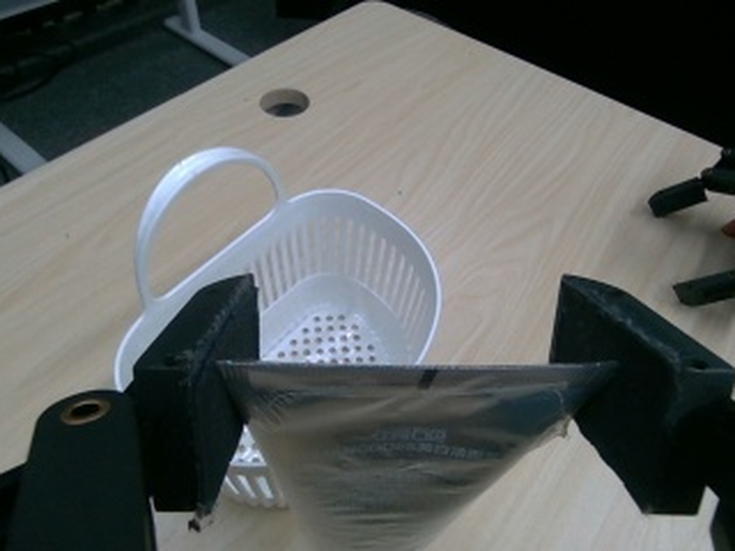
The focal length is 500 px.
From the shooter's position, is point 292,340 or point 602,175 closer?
point 292,340

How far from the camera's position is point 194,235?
0.387 metres

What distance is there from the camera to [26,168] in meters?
1.266

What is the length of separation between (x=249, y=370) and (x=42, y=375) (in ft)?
1.022

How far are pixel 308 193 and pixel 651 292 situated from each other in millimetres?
280

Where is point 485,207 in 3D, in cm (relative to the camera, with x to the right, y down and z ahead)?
(10.1, -5.8, 42.8)

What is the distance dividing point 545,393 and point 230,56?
5.977 ft

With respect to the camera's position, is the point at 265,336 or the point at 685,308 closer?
the point at 265,336

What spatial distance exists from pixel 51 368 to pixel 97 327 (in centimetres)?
3.7

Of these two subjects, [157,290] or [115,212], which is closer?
[157,290]

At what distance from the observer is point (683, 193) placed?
41.0 centimetres

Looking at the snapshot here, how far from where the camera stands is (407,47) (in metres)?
0.578

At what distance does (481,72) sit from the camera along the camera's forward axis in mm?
555

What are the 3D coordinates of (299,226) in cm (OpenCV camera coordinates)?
(-3.9, -2.9, 28.9)

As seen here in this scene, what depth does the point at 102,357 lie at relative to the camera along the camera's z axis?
319 millimetres

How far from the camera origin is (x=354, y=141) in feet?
1.533

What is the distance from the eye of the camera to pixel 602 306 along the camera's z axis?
8.6 centimetres
